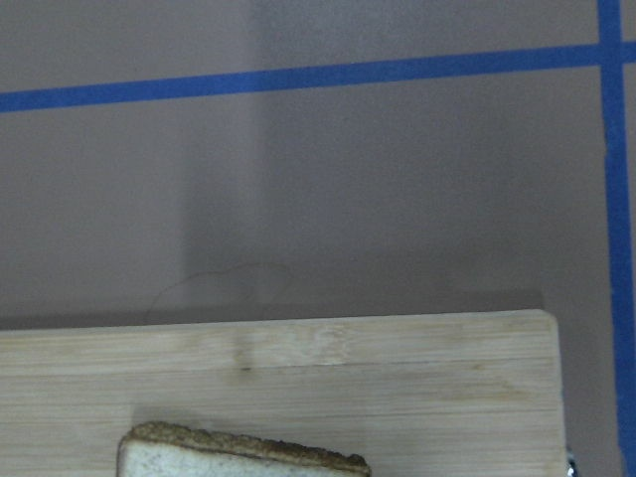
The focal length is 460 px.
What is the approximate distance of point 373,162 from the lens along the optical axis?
22.3 cm

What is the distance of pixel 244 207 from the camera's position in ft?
0.751

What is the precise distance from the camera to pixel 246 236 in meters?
0.229

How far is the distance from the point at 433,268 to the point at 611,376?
3.73 inches

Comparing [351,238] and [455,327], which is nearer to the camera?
[455,327]

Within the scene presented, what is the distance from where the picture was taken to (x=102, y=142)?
236mm

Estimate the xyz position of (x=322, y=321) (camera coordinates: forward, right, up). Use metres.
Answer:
(0.213, 0.001, -0.039)

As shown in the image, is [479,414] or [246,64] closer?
[479,414]

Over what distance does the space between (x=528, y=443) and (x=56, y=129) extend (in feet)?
0.895

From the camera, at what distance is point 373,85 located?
8.76 inches

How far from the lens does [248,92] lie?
22.8 cm

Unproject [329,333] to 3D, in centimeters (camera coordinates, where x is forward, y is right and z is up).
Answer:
(20.7, 0.5, -4.3)

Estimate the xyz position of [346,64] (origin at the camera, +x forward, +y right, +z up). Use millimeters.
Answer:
(224, 13, 84)

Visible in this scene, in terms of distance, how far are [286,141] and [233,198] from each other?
39 mm

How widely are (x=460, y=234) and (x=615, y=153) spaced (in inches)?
3.12

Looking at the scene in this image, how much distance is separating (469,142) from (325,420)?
14.5 centimetres

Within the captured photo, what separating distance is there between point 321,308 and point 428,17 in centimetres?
14.9

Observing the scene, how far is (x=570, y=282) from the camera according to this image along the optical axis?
8.41 inches

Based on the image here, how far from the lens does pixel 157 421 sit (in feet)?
0.701

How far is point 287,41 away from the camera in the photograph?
22.6 centimetres
